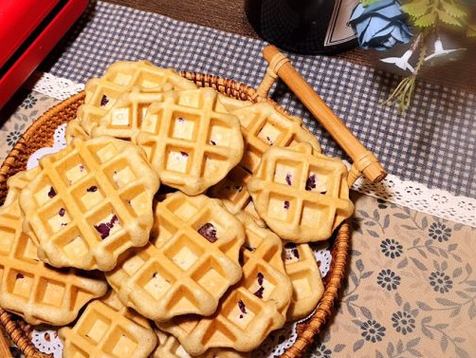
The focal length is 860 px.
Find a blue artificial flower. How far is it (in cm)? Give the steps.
Location: (380, 24)
Edge pixels: (349, 22), (410, 28)
Size in pixels = sqrt((410 - 349)**2 + (28 - 22)**2) = 61 px
Physical size ~ 4.7 cm
Distance = focal length * physical size / size in pixels = 860 * 4.7 / 61 = 66.3 cm
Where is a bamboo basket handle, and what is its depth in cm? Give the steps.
Location: (321, 115)
Edge pixels: (262, 50), (381, 179)
Size in pixels = sqrt((381 - 262)**2 + (179 - 50)**2) = 176 px
Physical size ~ 14.4 cm
Distance = focal length * physical size / size in pixels = 860 * 14.4 / 176 = 70.4 cm
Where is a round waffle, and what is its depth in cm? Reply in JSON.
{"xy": [29, 272], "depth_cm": 65.3}
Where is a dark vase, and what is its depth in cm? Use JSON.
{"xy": [308, 9], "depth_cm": 74.9}
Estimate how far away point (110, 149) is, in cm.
65.5
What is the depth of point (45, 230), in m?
0.626
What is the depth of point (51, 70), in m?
0.851
